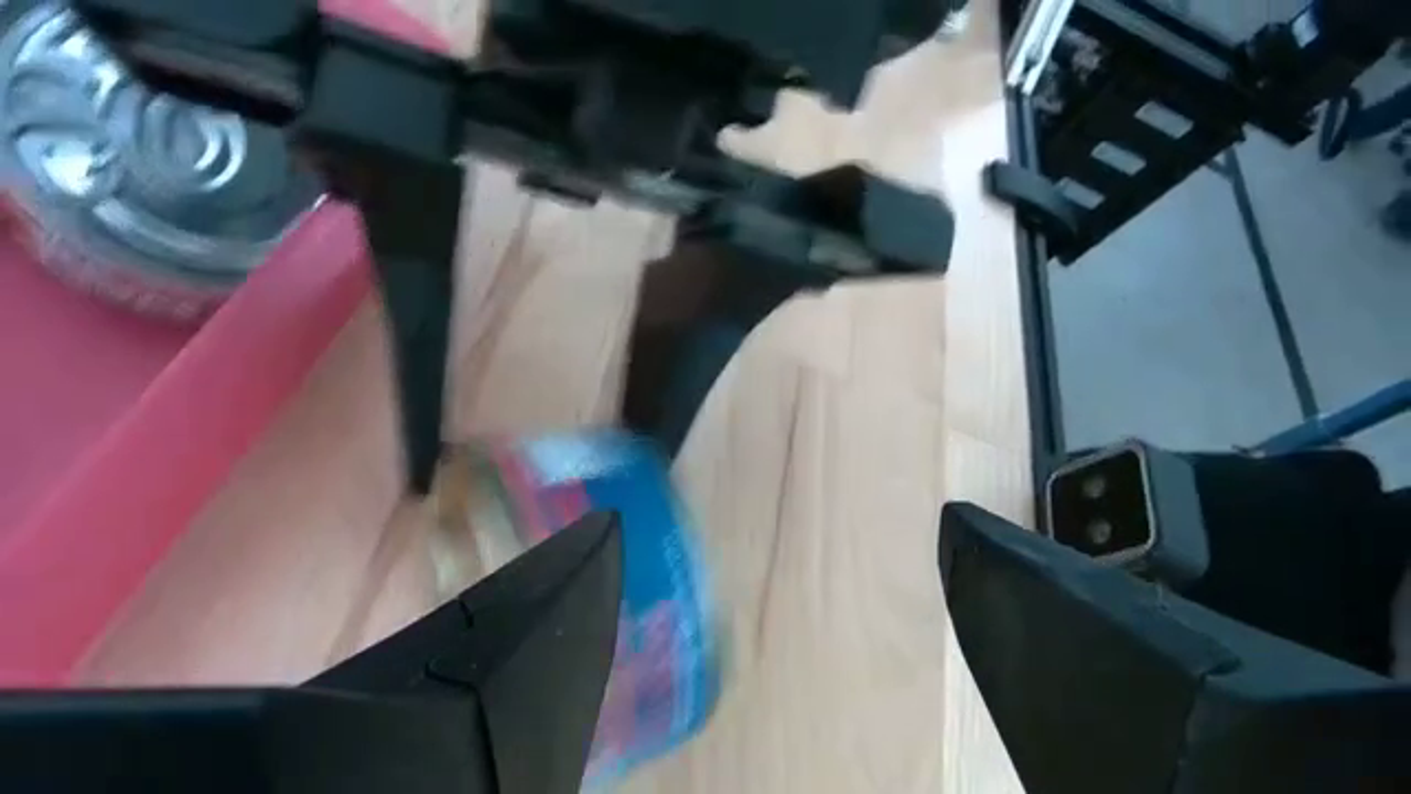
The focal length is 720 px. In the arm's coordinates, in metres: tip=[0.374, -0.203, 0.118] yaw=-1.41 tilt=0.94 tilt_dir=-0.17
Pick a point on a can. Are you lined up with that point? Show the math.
Can: pixel (640, 585)
Spot straight below the gripper: (673, 599)
Gap right in the image ~ -0.008 m
Gap up in the image ~ 0.002 m
Image right, in the arm's axes = (cos(yaw), sin(yaw)) = (cos(-1.41), sin(-1.41)) = (0.160, -0.987)
Image up, in the arm's axes = (-sin(yaw), cos(yaw)) = (0.987, 0.160)
Move = gap right * image right + gap up * image up = -0.008 * (0.160, -0.987) + 0.002 * (0.987, 0.160) = (0.001, 0.008) m
New position = tip + move = (0.374, -0.203) + (0.001, 0.008) = (0.375, -0.195) m
Length of the move = sqrt(0.001**2 + 0.008**2) = 0.008 m
Lined up (within 0.02 m)? 0.008 < 0.02, so yes
